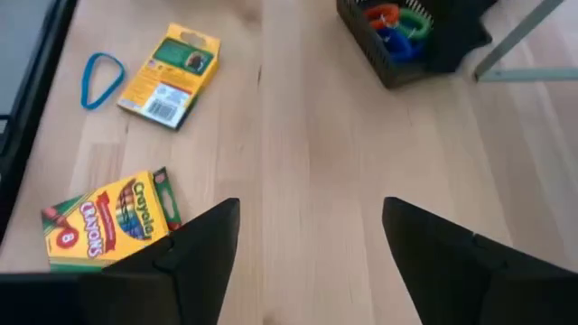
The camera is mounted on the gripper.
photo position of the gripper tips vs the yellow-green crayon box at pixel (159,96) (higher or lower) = Lower
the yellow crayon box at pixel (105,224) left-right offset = Left 172 mm
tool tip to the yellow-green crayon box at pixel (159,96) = 260 mm
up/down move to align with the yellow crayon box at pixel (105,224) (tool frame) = Down 88 mm
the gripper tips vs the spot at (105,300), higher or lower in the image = Higher
